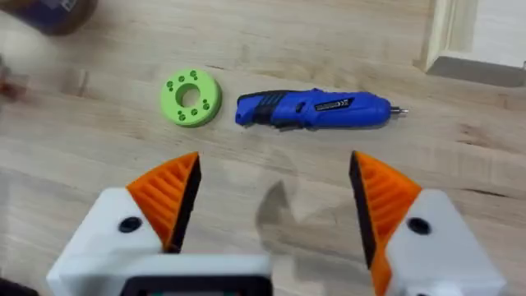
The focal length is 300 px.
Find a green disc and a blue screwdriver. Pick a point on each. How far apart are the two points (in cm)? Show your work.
Green disc: pixel (191, 116), depth ≈ 43.2 cm
Blue screwdriver: pixel (283, 109), depth ≈ 39.7 cm
Difference across the image ≈ 13.1 cm
Depth difference = 43.2 − 39.7 = 3.5 cm
Total distance = √(difference across the image² + depth difference²) = √(13.1² + 3.5²) = 13.6 cm
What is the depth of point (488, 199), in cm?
37.5
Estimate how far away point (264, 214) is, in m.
0.409
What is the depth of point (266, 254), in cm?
39.8
